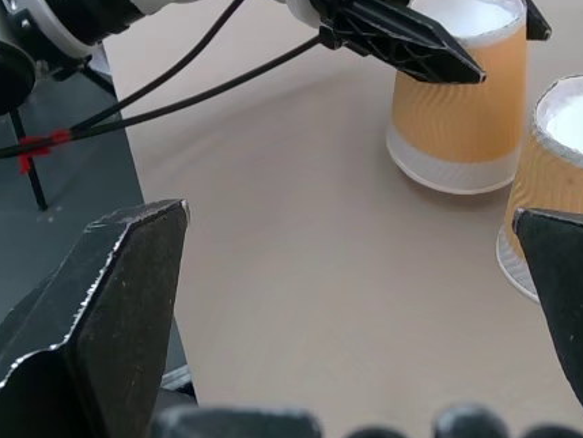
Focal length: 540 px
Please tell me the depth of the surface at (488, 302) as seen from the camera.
About 9.6 inches.

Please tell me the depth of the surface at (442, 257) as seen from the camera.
About 10.5 inches.

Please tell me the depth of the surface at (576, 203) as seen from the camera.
About 7.8 inches.

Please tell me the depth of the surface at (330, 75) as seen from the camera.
About 15.5 inches.

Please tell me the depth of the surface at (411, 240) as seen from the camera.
About 10.9 inches.

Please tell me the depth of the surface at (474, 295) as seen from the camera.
About 9.8 inches.

